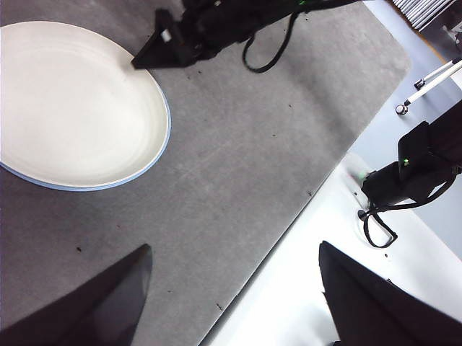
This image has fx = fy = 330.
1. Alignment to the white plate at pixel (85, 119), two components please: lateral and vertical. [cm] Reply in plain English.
16.6cm to the left and 0.1cm up.
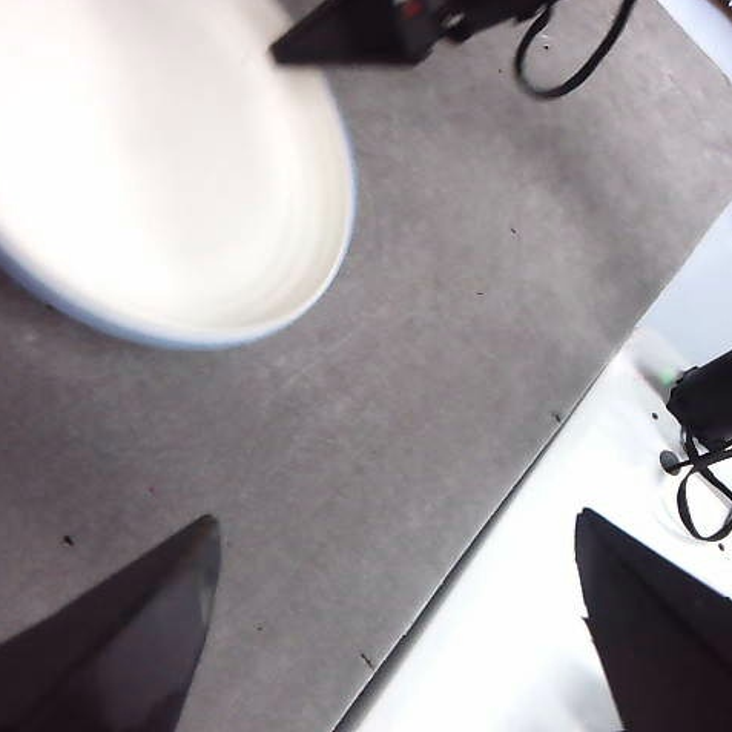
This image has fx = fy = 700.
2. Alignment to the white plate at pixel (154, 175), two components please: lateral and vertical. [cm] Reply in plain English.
12.2cm to the left and 3.8cm up.
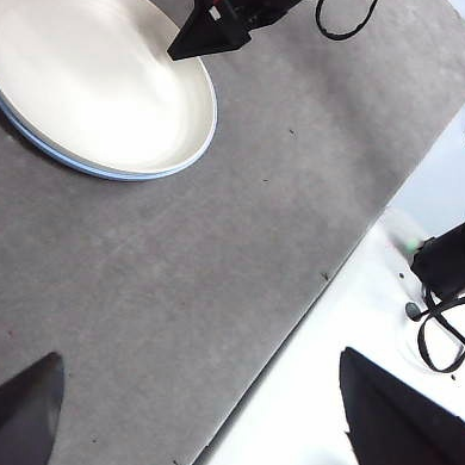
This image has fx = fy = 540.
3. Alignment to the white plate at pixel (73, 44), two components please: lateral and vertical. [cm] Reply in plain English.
11.5cm to the left and 6.1cm up.
